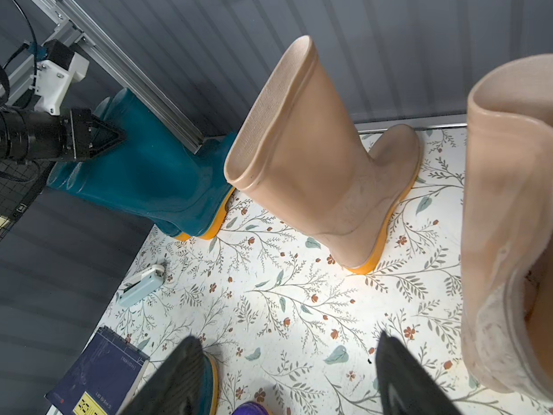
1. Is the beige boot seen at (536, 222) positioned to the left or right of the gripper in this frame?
Right, I think.
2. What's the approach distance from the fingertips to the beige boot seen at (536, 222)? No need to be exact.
The beige boot seen at (536, 222) is 5 centimeters ahead.
